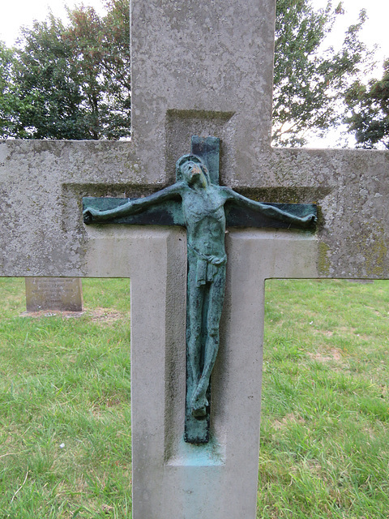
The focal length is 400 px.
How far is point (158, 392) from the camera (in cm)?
68.9
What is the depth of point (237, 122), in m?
0.664
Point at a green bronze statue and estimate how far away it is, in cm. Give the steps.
Position in the image: (200, 259)
Edges: (195, 156), (205, 414)
Apparent span = sqrt((205 - 195)^2 + (414 - 156)^2) = 258 px
Actual span: about 42.0 cm
Distance = focal length * actual span / apparent span = 400 * 42.0 / 258 = 65.1 cm
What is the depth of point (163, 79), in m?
0.647
